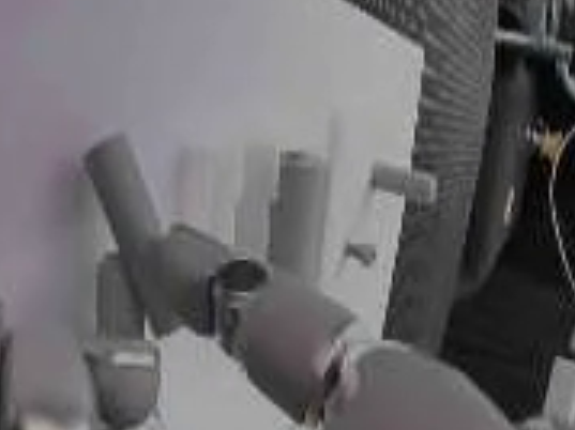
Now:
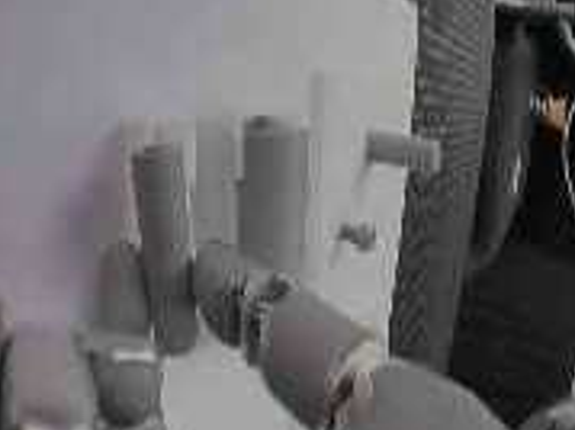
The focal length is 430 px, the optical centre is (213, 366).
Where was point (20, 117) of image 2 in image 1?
[104, 132]
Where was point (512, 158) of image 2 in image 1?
[506, 188]
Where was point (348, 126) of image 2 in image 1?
[356, 157]
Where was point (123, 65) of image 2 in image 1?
[184, 97]
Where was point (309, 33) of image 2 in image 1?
[329, 75]
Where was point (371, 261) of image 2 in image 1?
[369, 277]
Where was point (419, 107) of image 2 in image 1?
[419, 141]
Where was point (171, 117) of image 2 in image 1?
[217, 143]
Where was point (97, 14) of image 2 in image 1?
[167, 52]
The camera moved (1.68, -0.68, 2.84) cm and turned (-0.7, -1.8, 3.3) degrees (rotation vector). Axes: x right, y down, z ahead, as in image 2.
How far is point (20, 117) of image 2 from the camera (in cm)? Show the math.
Same point in image 1: (104, 132)
Lens distortion: too large to triangulate
Estimated depth ≈ 10.1 cm
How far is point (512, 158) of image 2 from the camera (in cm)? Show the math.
Same point in image 1: (506, 188)
Lens distortion: too large to triangulate
Estimated depth ≈ 109.4 cm
